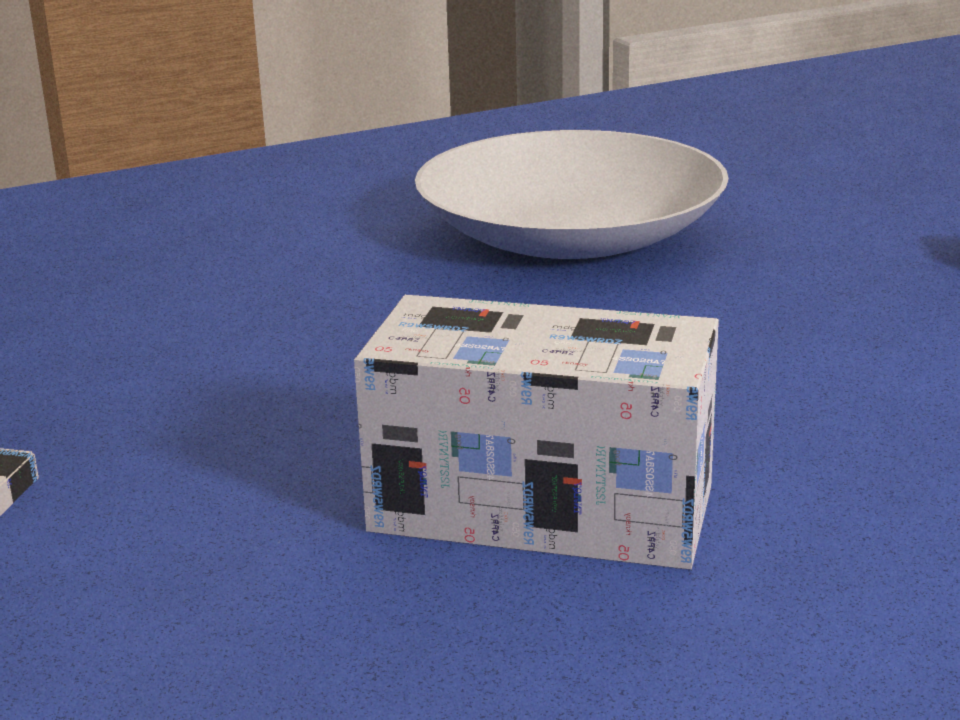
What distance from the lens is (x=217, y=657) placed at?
0.52 meters

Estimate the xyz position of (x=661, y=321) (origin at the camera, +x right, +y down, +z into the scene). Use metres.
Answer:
(0.070, -0.015, 0.576)

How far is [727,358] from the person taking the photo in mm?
722

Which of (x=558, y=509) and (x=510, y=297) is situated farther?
(x=510, y=297)

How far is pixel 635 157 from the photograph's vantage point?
934 millimetres

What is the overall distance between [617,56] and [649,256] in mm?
1384

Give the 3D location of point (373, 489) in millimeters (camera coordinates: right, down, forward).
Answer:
(-41, 50, 577)

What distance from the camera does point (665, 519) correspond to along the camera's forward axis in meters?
0.55

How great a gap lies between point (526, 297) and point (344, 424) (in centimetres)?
16.6

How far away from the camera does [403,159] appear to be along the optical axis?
1024 mm

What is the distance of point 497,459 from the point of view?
55.7 cm

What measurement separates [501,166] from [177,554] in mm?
431

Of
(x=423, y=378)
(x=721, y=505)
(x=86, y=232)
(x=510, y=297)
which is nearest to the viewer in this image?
(x=423, y=378)

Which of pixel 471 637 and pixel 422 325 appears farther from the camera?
pixel 422 325

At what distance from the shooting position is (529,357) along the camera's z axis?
0.55 meters

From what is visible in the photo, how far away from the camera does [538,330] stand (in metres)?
0.57

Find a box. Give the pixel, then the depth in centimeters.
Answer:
[539,428], 54.6 centimeters

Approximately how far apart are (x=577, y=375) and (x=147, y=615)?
0.587 ft
